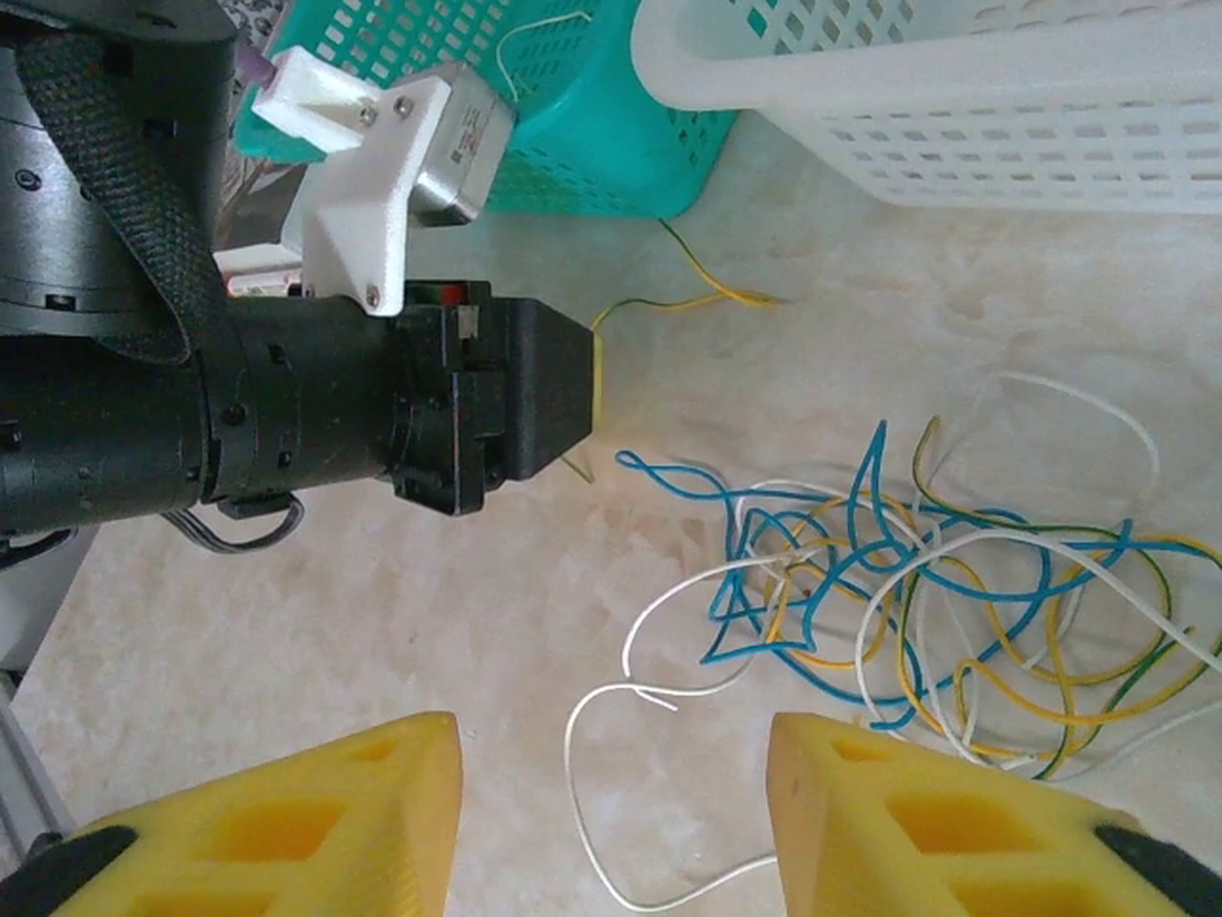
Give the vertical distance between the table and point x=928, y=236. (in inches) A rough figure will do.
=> It's 0 inches up.
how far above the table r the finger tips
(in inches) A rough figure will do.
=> The tips are 6 inches up.
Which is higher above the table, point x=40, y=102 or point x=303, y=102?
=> Point x=40, y=102 is higher.
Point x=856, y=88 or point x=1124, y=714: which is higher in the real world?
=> It's point x=856, y=88.
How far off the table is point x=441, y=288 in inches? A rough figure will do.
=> It's 4 inches up.
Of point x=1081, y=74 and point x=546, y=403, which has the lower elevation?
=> It's point x=546, y=403.
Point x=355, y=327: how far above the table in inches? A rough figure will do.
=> It's 5 inches up.
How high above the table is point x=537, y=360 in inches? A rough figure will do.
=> Its height is 3 inches.
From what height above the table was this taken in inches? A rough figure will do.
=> It's 9 inches up.
